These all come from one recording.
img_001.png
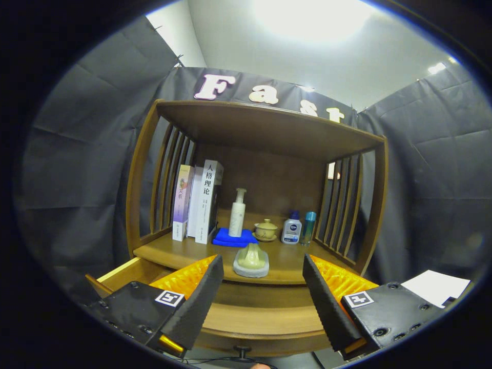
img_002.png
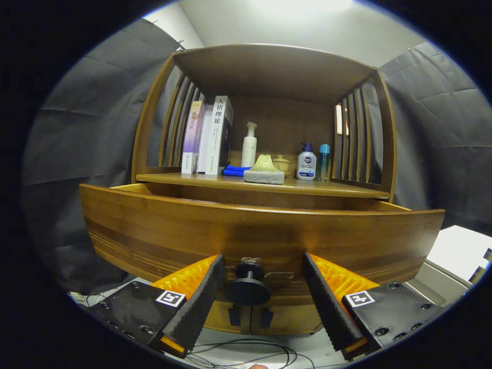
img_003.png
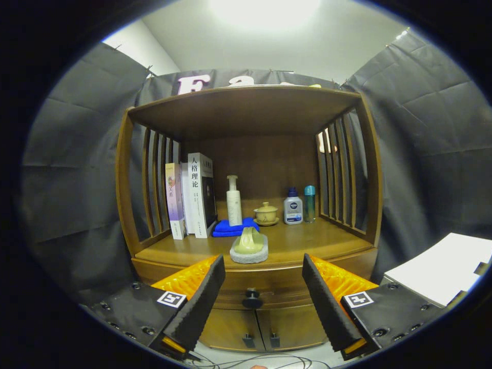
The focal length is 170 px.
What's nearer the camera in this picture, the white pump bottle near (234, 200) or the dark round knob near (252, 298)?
the dark round knob
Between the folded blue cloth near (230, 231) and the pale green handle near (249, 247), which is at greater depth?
the folded blue cloth
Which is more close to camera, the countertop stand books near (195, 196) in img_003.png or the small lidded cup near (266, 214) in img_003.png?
the countertop stand books
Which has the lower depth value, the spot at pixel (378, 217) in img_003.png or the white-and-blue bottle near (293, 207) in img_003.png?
the spot at pixel (378, 217) in img_003.png
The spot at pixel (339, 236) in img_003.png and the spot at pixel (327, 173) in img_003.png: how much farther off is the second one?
15 cm
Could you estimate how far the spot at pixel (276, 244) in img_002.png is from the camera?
14 cm
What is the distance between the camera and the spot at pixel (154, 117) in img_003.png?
36 cm
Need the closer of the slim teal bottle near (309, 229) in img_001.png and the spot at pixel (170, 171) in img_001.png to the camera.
the spot at pixel (170, 171) in img_001.png
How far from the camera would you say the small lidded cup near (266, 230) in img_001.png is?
53 cm
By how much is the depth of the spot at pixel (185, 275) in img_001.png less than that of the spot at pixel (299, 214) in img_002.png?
3 cm
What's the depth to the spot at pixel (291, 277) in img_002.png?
14 cm
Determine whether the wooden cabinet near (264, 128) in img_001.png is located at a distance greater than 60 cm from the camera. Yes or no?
no
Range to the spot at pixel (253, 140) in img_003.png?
62 cm
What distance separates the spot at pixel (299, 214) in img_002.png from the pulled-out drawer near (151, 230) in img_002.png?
15 cm
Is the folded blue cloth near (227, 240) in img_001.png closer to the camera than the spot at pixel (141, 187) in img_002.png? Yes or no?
no
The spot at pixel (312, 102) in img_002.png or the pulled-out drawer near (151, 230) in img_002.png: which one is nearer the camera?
the pulled-out drawer near (151, 230) in img_002.png
